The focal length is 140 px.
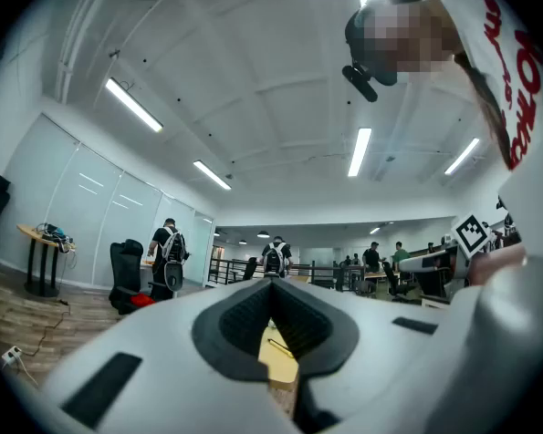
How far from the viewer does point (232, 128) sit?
2655 millimetres

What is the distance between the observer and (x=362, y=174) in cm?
358.5

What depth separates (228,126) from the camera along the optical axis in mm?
2602

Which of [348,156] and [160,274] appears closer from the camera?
[160,274]

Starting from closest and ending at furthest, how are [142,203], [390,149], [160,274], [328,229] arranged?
[160,274], [142,203], [390,149], [328,229]

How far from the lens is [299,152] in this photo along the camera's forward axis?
3.264 metres

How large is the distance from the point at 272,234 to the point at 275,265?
3.718 meters

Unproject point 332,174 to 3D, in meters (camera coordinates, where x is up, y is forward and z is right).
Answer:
(1.281, 3.895, 1.858)

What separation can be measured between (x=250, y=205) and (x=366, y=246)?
488.9cm

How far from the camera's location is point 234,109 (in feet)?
7.329

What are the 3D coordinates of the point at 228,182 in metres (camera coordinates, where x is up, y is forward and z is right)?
(1.149, 4.434, -1.438)

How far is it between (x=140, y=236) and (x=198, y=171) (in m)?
2.419

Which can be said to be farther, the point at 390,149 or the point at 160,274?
the point at 390,149

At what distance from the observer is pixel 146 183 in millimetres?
2379

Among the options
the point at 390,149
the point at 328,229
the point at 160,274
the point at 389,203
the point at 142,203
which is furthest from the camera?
the point at 328,229

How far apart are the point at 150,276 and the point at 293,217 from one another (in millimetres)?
3659

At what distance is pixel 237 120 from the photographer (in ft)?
8.131

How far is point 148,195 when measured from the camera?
2.437 meters

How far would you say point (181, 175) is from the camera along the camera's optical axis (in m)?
3.291

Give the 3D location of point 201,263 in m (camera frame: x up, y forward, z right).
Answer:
(-1.505, 3.989, -2.220)

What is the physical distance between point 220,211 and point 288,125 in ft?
11.573

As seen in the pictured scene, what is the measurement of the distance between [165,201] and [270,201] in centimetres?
289.8

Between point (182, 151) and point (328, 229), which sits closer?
point (182, 151)
